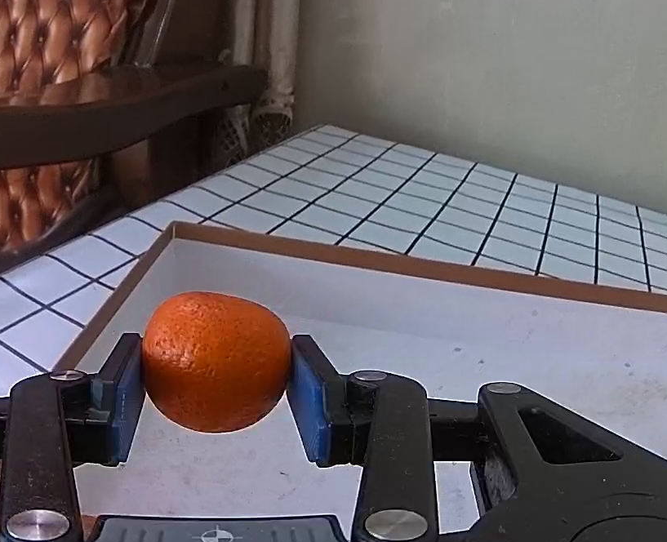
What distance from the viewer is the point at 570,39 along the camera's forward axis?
24.17 inches

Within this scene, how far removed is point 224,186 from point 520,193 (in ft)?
0.973

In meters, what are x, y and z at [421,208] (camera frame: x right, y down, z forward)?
(0.078, -0.053, 0.530)

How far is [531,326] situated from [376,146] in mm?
387

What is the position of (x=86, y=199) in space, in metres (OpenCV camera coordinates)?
(-0.257, -0.072, 0.597)

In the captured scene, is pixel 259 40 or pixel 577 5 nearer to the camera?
pixel 577 5

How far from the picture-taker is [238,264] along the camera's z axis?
1.082ft

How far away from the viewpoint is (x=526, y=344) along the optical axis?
33.7 cm

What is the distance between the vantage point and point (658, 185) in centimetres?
62.8

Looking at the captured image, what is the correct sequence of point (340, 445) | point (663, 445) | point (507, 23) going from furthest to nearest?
point (507, 23) → point (663, 445) → point (340, 445)

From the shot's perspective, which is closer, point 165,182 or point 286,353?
point 286,353

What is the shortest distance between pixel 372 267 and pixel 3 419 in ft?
0.831

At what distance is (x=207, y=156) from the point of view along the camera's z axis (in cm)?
68.9

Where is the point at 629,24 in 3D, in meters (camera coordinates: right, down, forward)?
(0.339, -0.255, 0.580)

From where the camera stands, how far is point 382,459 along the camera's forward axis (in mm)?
82

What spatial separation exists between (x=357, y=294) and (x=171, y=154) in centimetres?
36.0

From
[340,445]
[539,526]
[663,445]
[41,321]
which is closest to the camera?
[539,526]

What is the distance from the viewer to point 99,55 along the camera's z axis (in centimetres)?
57.7

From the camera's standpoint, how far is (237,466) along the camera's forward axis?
24.2cm

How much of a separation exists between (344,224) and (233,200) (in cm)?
9.3

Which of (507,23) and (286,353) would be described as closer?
(286,353)

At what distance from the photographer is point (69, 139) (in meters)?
0.432

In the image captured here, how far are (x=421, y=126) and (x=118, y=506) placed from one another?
606 mm
